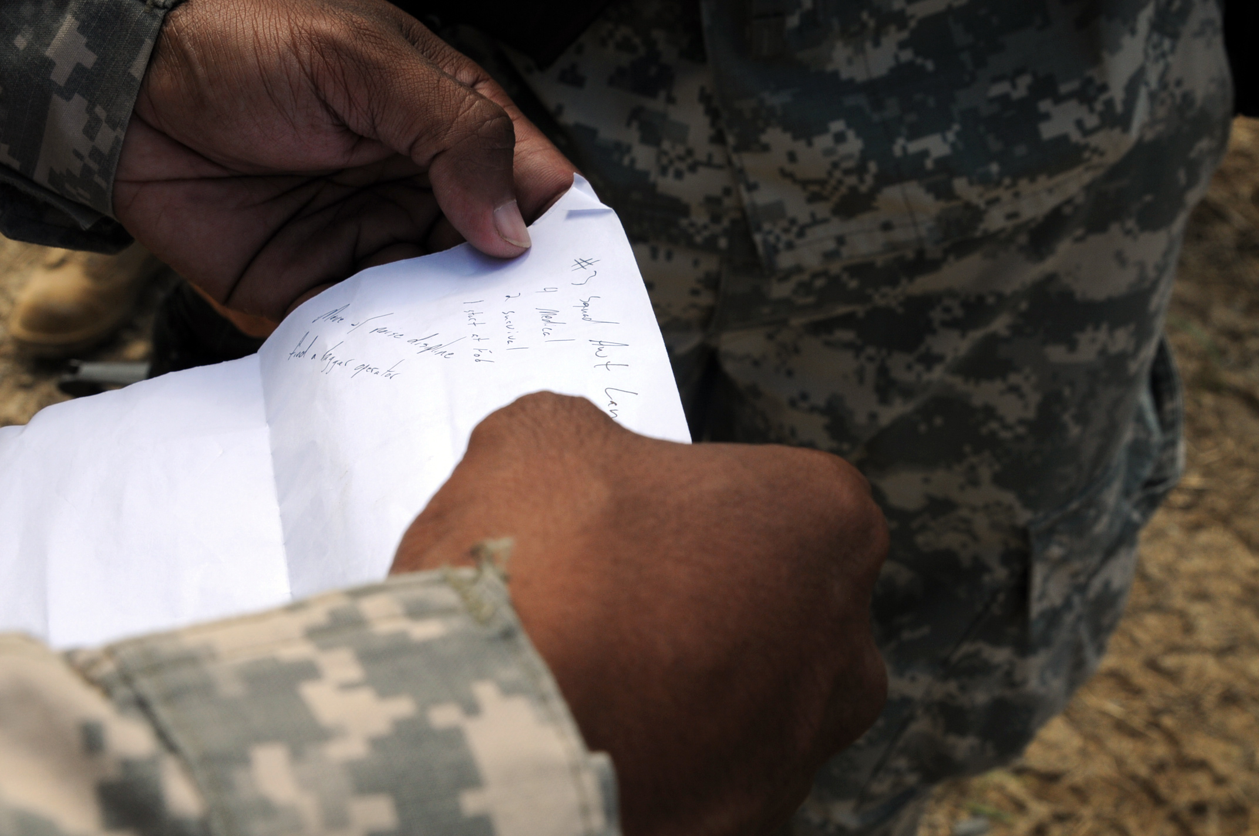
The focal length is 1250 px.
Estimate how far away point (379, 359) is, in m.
0.447
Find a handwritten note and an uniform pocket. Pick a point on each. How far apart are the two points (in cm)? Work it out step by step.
Handwritten note: at (446, 376), depth ≈ 43.9 cm
Uniform pocket: at (1100, 538), depth ≈ 65.3 cm
Gap in the image plane ≈ 32.0 cm
Depth gap = 65.3 - 43.9 = 21.4 cm
Distance = √(gap in the image plane² + depth gap²) = √(32.0² + 21.4²) = 38.5 cm
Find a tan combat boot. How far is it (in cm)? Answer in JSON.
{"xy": [78, 300], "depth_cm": 92.6}
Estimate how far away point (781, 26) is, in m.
0.519
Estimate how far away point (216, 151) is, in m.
0.491
